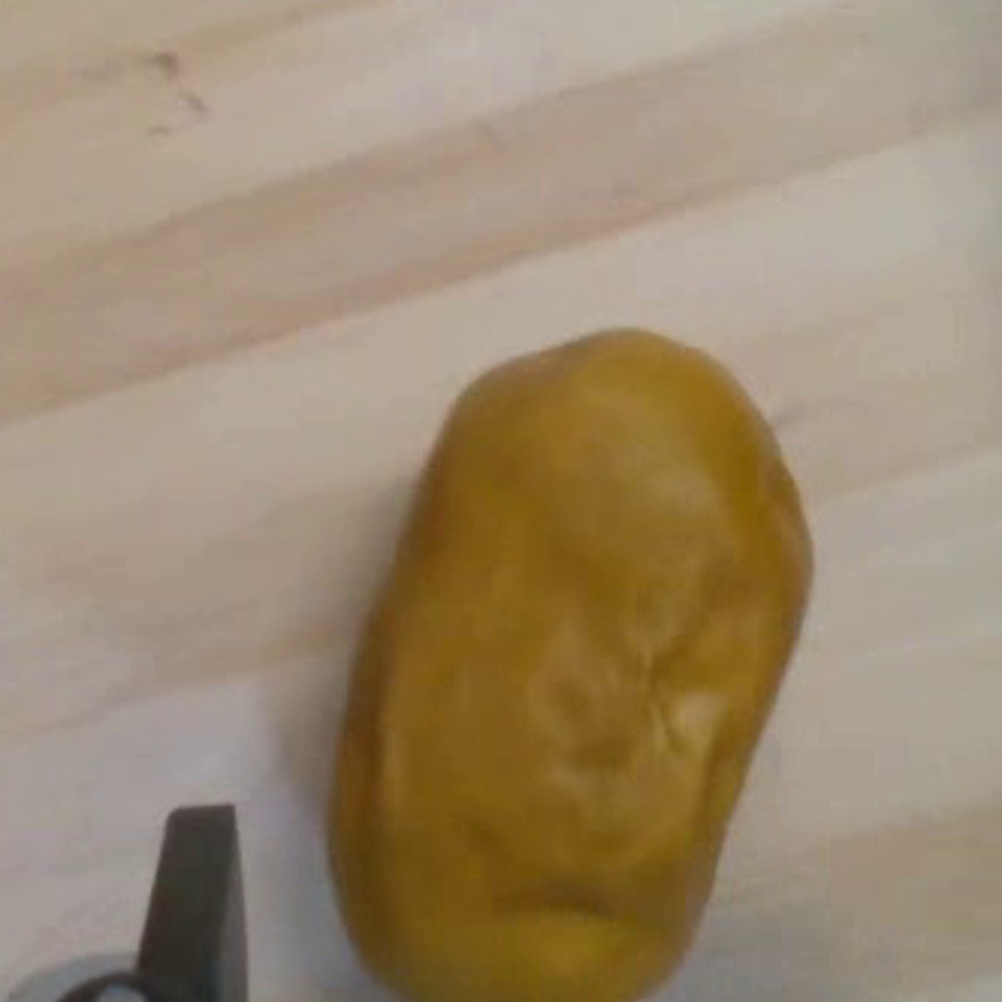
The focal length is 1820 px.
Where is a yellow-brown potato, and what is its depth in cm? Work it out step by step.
Position in the image: (583, 629)
Endpoints: (371, 618), (754, 749)
Apparent span = √((754 − 371)² + (749 − 618)²) = 405 px
Real span ≈ 5.0 cm
Distance = focal length × real span / apparent span = 1820 × 5.0 / 405 = 22.5 cm
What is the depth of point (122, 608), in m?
0.28
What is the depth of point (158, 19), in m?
0.29
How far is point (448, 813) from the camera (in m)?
0.22
